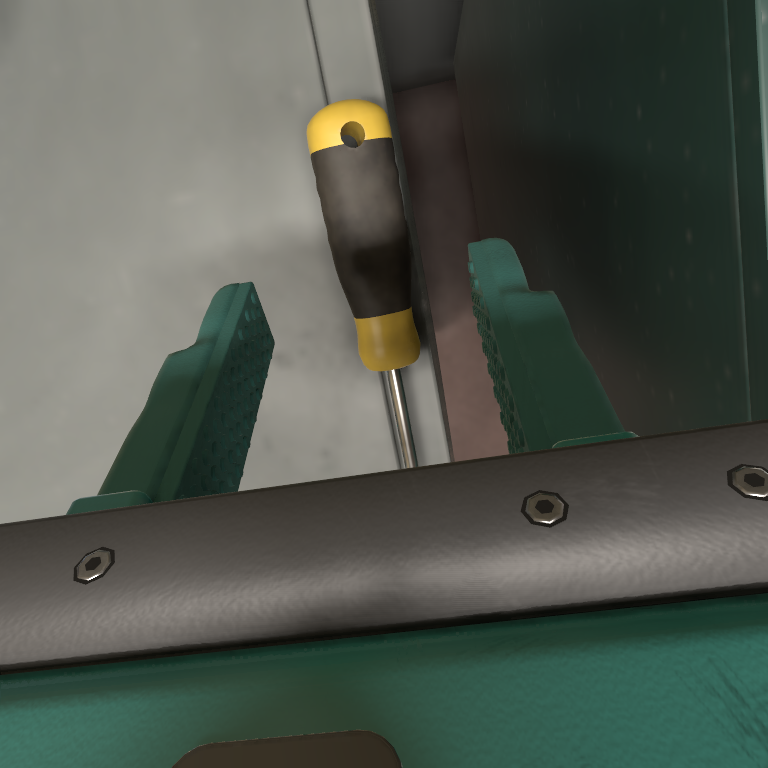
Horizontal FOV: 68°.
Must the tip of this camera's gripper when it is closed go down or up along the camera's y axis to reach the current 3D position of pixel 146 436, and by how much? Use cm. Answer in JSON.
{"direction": "down", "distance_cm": 3.3}

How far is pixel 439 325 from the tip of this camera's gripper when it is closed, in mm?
1011

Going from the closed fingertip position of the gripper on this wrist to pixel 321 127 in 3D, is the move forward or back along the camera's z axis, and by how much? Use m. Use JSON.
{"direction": "forward", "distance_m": 0.056}

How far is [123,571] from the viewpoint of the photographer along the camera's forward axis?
6.3 centimetres

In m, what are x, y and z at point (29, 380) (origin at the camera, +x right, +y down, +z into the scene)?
(-0.168, -0.002, 0.271)

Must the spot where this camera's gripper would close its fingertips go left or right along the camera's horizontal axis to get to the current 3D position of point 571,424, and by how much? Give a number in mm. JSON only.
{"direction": "right", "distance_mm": 33}

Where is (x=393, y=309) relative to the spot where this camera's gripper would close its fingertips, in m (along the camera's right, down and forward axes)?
(0.009, -0.006, 0.078)

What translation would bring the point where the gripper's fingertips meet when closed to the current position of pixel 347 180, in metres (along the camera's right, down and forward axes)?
(-0.009, -0.052, 0.060)

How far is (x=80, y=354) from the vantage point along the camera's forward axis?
10.48 inches

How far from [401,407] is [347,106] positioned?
4.71 inches

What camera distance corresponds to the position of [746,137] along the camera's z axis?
17.2cm

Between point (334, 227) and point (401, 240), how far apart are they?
2.6 centimetres

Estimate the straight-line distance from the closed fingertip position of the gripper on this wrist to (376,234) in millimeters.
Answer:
74

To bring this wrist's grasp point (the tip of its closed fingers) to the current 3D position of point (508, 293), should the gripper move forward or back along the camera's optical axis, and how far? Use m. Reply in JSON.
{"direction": "back", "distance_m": 0.033}

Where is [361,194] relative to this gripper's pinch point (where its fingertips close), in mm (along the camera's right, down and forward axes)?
(-4, -47, 62)

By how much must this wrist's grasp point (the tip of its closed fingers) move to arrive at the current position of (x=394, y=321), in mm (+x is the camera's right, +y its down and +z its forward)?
(9, -2, 79)

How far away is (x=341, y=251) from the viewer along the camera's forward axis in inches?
8.68

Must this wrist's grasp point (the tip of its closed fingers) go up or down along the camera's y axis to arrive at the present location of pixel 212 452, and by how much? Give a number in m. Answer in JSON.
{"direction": "down", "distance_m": 0.036}

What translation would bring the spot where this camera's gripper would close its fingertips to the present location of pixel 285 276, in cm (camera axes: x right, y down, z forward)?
(-3.9, -2.4, 10.1)

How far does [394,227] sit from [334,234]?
0.91 inches
